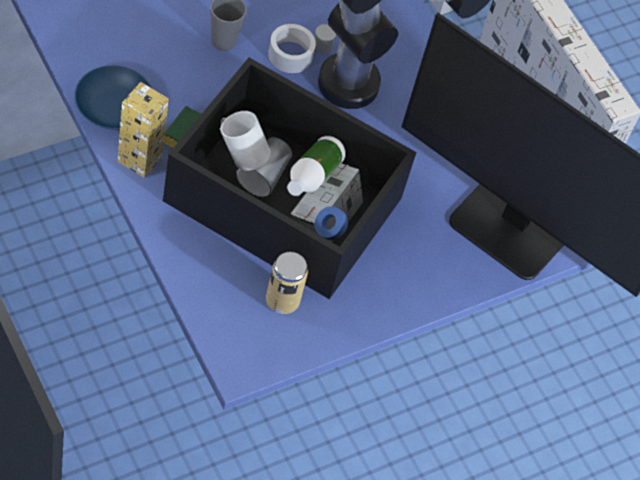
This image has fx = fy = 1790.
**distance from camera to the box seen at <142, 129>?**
Somewhere near 3.56 m.

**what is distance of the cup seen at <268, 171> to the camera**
It's 3.64 m away.

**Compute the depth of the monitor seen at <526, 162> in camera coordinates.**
3.56 m from the camera.

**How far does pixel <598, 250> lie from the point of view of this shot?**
I'd say 3.59 m.

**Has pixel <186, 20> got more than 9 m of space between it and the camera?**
no

